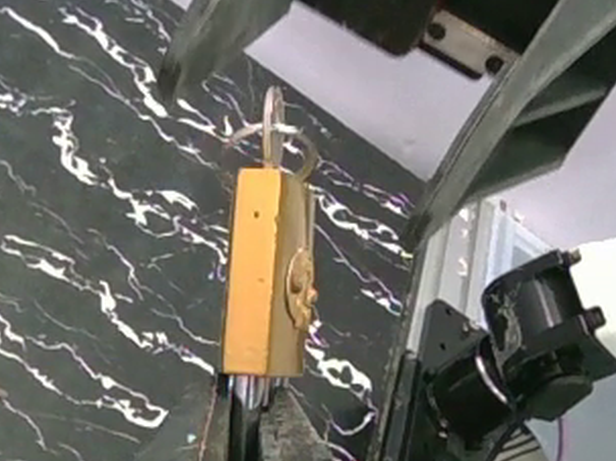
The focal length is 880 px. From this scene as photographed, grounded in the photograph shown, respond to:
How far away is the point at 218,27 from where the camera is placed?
21.4cm

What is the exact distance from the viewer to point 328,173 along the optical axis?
75.4cm

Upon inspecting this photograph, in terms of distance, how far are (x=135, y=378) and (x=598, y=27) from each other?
0.371 m

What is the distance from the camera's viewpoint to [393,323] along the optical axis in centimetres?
67.8

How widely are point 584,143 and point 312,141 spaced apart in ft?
0.824

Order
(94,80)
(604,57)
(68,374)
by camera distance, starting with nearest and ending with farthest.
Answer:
(604,57) < (68,374) < (94,80)

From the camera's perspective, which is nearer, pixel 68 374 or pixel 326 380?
pixel 68 374

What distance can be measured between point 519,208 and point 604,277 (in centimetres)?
33.6

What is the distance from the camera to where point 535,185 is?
85.5 cm

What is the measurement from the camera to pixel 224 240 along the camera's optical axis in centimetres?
64.6

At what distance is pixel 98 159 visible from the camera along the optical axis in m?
0.600

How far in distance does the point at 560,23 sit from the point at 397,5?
2.60 inches

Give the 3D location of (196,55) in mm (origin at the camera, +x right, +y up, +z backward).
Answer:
(-27, 41, -211)

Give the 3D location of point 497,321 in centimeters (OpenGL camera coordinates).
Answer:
(12.2, -6.0, -57.7)

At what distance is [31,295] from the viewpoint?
50.0 cm

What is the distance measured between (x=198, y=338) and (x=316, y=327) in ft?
0.337

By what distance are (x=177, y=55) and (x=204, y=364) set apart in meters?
0.363

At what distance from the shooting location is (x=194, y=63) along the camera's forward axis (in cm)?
21.3

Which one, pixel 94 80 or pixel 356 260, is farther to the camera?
pixel 356 260

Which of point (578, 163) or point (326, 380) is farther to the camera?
point (578, 163)

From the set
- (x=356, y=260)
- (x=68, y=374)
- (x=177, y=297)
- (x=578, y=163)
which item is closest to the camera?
(x=68, y=374)

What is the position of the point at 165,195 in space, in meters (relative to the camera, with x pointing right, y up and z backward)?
(-0.101, 0.024, -0.619)

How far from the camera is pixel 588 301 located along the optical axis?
1.780 ft
